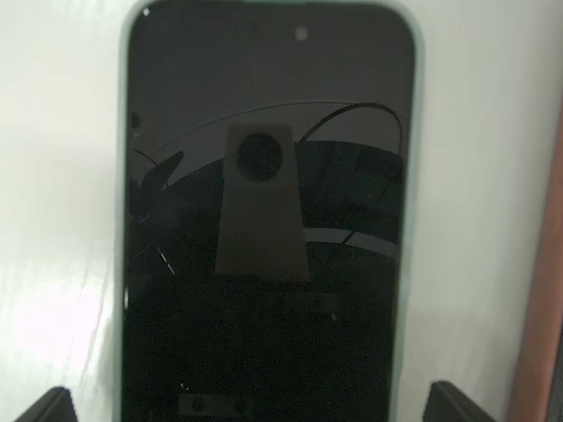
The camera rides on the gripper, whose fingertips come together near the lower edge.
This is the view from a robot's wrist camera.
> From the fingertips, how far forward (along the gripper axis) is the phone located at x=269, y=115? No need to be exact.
Along the gripper's pointing direction, the phone located at x=269, y=115 lies ahead of the fingertips by 3 cm.
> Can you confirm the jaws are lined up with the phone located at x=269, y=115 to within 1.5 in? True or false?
False.
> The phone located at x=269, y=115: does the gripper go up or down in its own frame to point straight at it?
For pointing at the phone located at x=269, y=115, the required vertical shift in the gripper frame is up.
